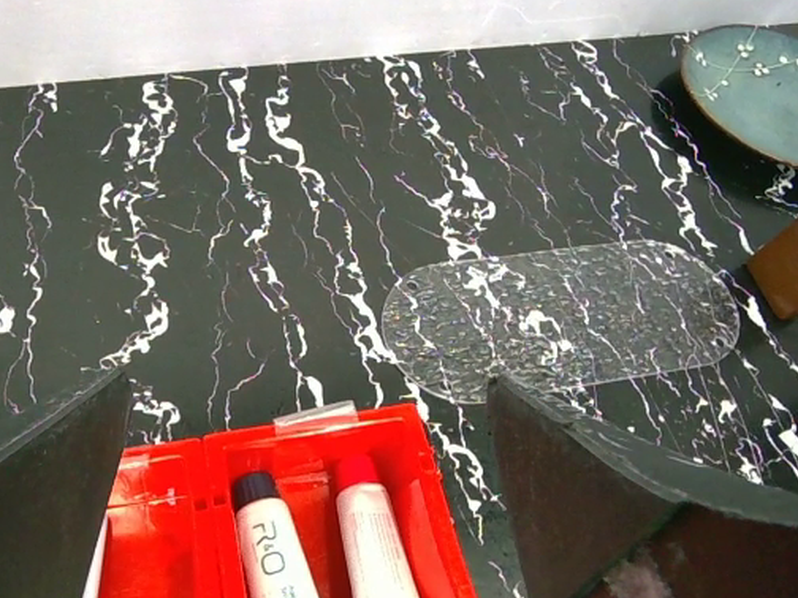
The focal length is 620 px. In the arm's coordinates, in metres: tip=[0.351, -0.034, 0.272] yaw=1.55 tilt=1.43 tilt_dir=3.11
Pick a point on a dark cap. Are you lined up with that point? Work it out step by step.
Dark cap: at (252, 488)
Where the gripper would land if lowered straight down: (273, 559)
Offset right in the picture ~ -0.014 m
Offset up in the picture ~ 0.040 m
Picture right, in the arm's axes = (cos(yaw), sin(yaw)) = (cos(1.55), sin(1.55)) = (0.021, 1.000)
Picture up, in the arm's axes = (-sin(yaw), cos(yaw)) = (-1.000, 0.021)
Move = offset right * picture right + offset up * picture up = -0.014 * (0.021, 1.000) + 0.040 * (-1.000, 0.021) = (-0.040, -0.013) m
Goal = tip + move = (0.351, -0.034) + (-0.040, -0.013) = (0.311, -0.047) m
Length of the move = sqrt((-0.040)**2 + (-0.013)**2) = 0.042 m
Lined up (within 0.02 m)? 0.042 >= 0.02, so no
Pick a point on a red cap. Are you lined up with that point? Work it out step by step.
Red cap: at (358, 469)
Where the gripper would land if lowered straight down: (273, 559)
Offset right in the picture ~ 0.049 m
Offset up in the picture ~ 0.053 m
Picture right, in the arm's axes = (cos(yaw), sin(yaw)) = (cos(1.55), sin(1.55)) = (0.021, 1.000)
Picture up, in the arm's axes = (-sin(yaw), cos(yaw)) = (-1.000, 0.021)
Move = offset right * picture right + offset up * picture up = 0.049 * (0.021, 1.000) + 0.053 * (-1.000, 0.021) = (-0.052, 0.050) m
Goal = tip + move = (0.351, -0.034) + (-0.052, 0.050) = (0.299, 0.016) m
Length of the move = sqrt((-0.052)**2 + 0.050**2) = 0.072 m
Lined up (within 0.02 m)? 0.072 >= 0.02, so no
